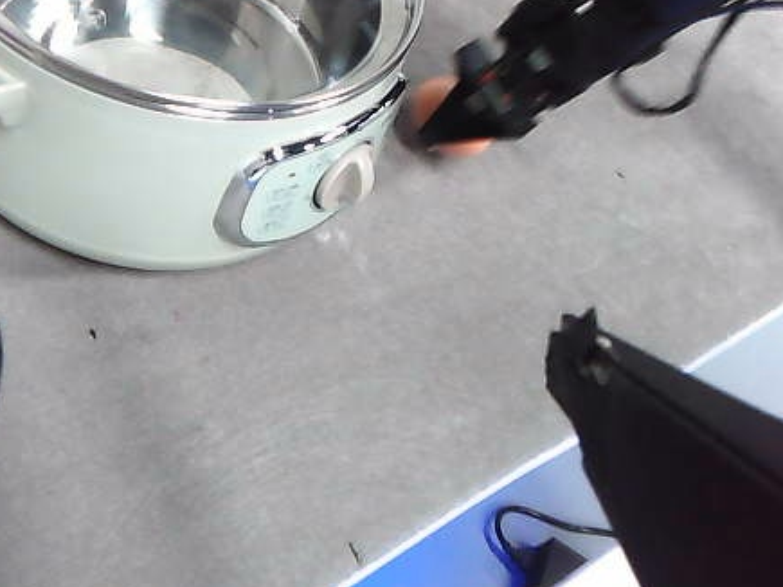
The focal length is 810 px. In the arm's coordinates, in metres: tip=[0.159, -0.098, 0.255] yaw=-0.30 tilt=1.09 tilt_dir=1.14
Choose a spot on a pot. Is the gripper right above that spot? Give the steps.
Pot: at (105, 170)
Where the gripper would land: below the picture
Offset right in the picture ≈ -0.037 m
Offset up in the picture ≈ 0.167 m
Picture right, in the arm's axes = (cos(yaw), sin(yaw)) = (cos(-0.30), sin(-0.30)) = (0.955, -0.296)
Picture up, in the arm's axes = (-sin(yaw), cos(yaw)) = (0.296, 0.955)
Move = offset right · picture right + offset up · picture up = -0.037 · (0.955, -0.296) + 0.167 · (0.296, 0.955) = (0.014, 0.170) m
Target = tip + move = (0.159, -0.098) + (0.014, 0.170) = (0.173, 0.072) m
Length of the move = √(0.014² + 0.170²) = 0.171 m
Lined up (within 0.02 m)? 0.171 ≥ 0.02, so no
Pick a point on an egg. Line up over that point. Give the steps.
Egg: at (427, 101)
Where the gripper would land: below the picture
Offset right in the picture ≈ 0.154 m
Offset up in the picture ≈ 0.320 m
Picture right, in the arm's axes = (cos(yaw), sin(yaw)) = (cos(-0.30), sin(-0.30)) = (0.955, -0.296)
Picture up, in the arm's axes = (-sin(yaw), cos(yaw)) = (0.296, 0.955)
Move = offset right · picture right + offset up · picture up = 0.154 · (0.955, -0.296) + 0.320 · (0.296, 0.955) = (0.242, 0.260) m
Target = tip + move = (0.159, -0.098) + (0.242, 0.260) = (0.401, 0.162) m
Length of the move = √(0.242² + 0.260²) = 0.355 m
Lined up to begin with (within 0.02 m)? 0.355 ≥ 0.02, so no
